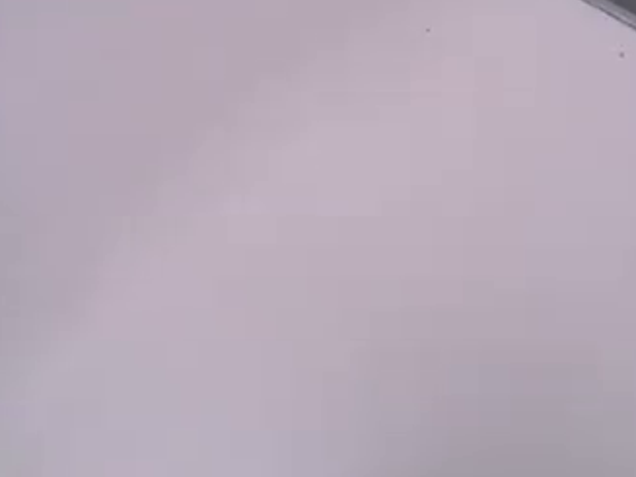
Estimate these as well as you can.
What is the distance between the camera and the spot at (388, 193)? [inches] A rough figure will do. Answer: I'd say 12 inches.
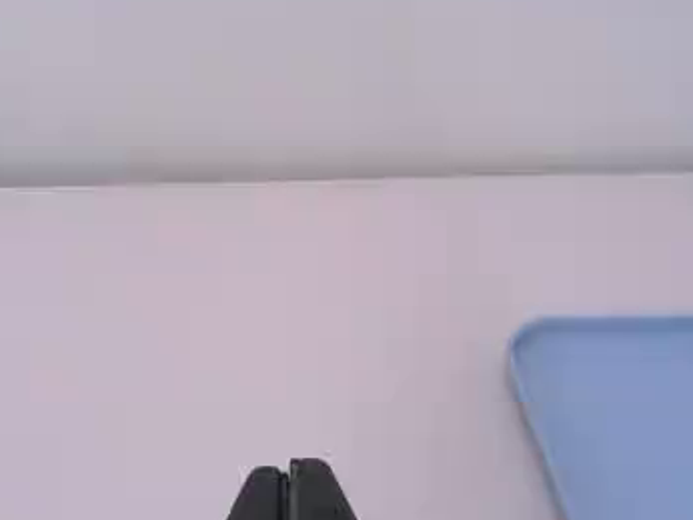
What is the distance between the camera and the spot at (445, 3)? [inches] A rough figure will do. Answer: I'd say 21 inches.
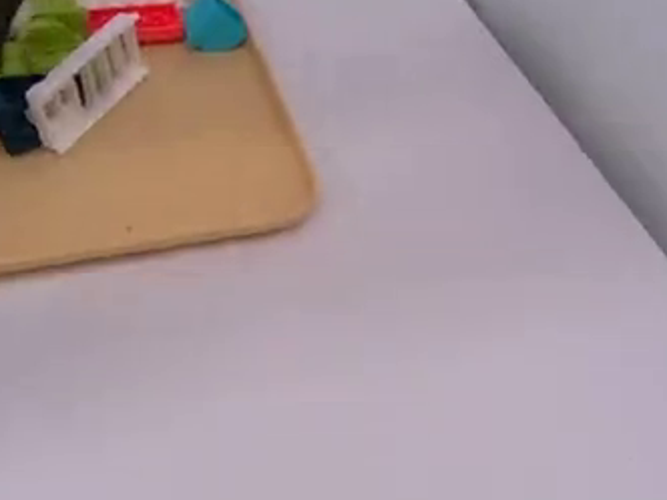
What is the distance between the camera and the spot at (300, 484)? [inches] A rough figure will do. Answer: I'd say 14 inches.
